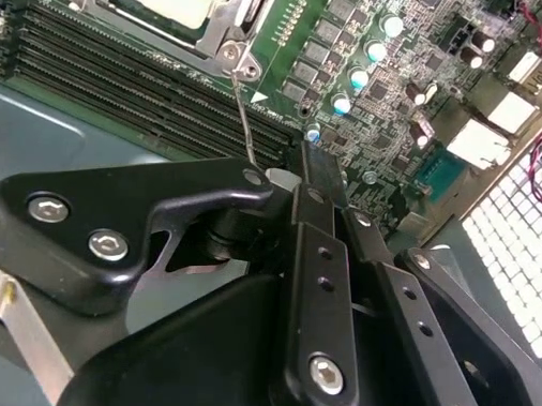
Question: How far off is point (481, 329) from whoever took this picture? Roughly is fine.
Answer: Close to 10 cm.

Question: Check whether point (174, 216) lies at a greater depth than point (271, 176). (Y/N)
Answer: N

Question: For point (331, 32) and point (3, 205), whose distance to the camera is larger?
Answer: Point (331, 32), by depth.

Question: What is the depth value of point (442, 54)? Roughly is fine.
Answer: It's about 19 cm away.

